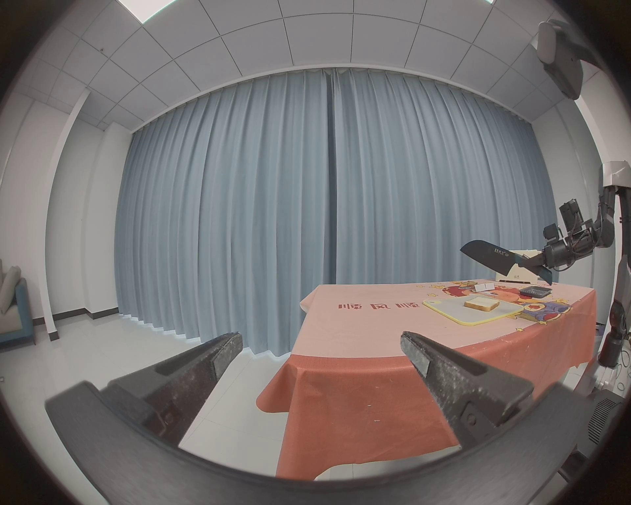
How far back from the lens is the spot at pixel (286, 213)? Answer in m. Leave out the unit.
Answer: 1.29
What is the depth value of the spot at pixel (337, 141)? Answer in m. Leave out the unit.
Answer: 1.22
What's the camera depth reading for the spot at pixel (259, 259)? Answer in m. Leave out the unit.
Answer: 1.32
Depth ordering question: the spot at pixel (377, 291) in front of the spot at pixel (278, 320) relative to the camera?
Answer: Yes
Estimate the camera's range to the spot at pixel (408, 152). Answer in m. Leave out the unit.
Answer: 1.18
